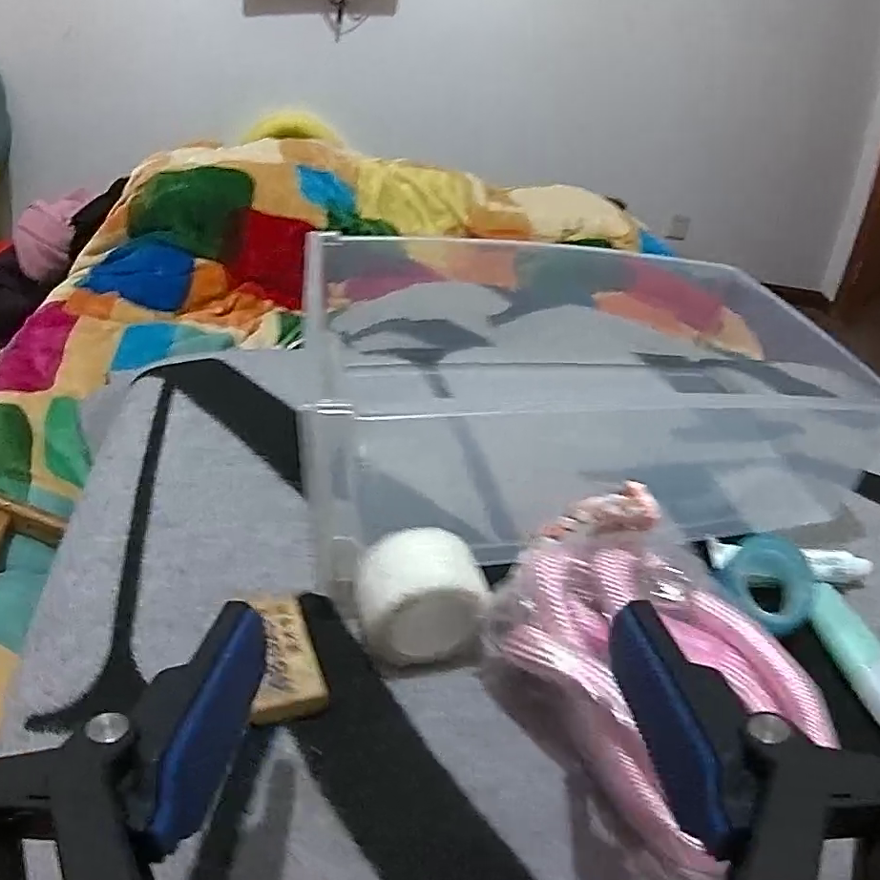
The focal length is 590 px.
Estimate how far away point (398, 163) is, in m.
0.832
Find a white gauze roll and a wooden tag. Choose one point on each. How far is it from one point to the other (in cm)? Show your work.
White gauze roll: pixel (417, 597), depth ≈ 16.0 cm
Wooden tag: pixel (288, 664), depth ≈ 16.0 cm
Gap in the image plane ≈ 4.4 cm
Depth gap = 16.0 − 16.0 = 0.0 cm
Total distance = √(gap in the image plane² + depth gap²) = √(4.4² + 0.0²) = 4.4 cm
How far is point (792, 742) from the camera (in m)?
0.064
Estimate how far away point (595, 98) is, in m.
1.511
